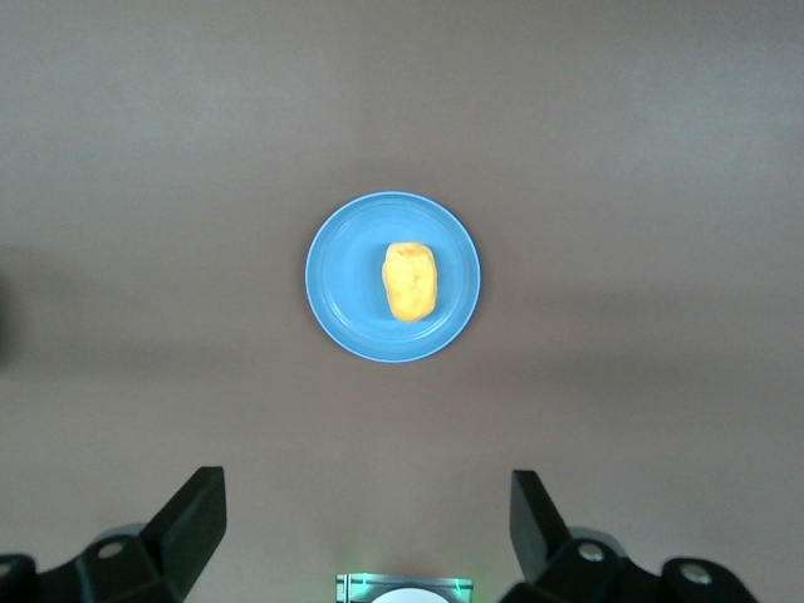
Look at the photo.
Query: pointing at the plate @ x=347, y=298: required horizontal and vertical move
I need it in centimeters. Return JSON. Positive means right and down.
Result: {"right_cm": -5.4, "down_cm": -1.8}
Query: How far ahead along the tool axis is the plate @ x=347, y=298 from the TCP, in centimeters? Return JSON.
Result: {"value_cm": 41.8}
